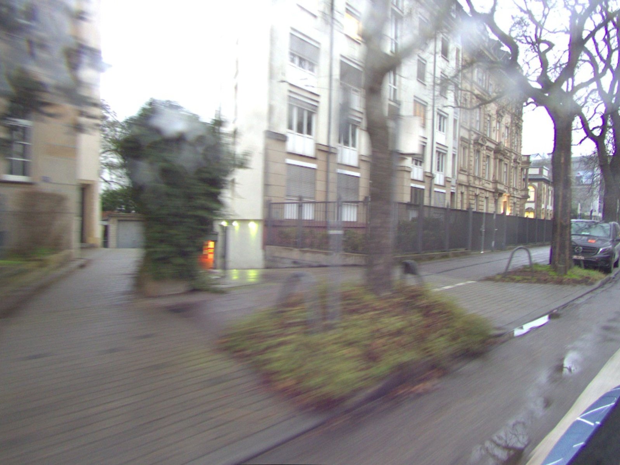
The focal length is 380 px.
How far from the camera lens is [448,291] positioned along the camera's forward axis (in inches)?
334

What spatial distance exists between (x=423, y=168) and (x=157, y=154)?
24.5 meters

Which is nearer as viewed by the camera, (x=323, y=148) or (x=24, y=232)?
(x=24, y=232)

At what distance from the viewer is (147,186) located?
233 inches

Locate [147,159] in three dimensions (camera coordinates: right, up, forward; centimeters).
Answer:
(-250, 108, 570)

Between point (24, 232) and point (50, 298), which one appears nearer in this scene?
point (50, 298)

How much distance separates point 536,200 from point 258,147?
50.9m

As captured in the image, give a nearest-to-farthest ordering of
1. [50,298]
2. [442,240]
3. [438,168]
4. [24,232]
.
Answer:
[50,298], [24,232], [442,240], [438,168]

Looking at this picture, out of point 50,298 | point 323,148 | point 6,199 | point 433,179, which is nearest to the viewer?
point 50,298

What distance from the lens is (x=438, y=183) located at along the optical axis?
29103 mm

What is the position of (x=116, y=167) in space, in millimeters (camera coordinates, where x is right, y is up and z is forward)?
(-3050, 993, 5848)

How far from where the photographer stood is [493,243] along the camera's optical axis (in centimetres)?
2054

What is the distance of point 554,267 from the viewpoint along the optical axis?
12.4 m

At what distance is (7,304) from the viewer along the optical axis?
213 inches

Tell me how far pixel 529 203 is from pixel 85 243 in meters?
56.7

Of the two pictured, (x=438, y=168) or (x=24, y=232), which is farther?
(x=438, y=168)

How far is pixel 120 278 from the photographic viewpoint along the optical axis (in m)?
7.99

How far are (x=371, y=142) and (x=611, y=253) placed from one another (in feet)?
44.1

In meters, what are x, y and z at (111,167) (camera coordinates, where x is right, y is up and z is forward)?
(-3.07, 0.96, 5.73)

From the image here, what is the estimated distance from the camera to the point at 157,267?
6200mm

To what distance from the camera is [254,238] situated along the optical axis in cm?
1843

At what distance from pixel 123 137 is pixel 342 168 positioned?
12.8 feet

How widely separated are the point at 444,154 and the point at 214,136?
28.0 meters
